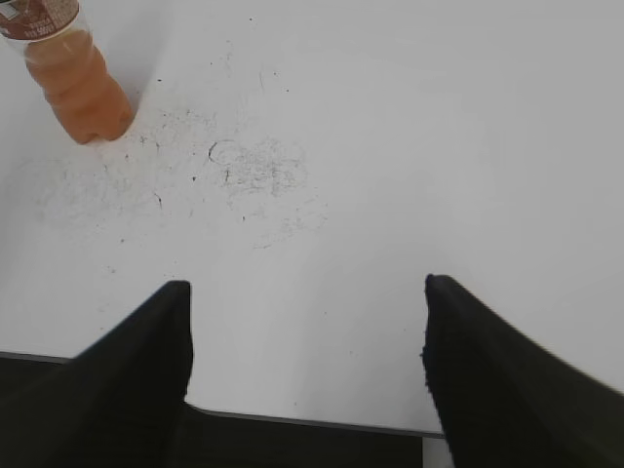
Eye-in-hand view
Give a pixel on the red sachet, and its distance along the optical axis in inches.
This photo doesn't show any red sachet.
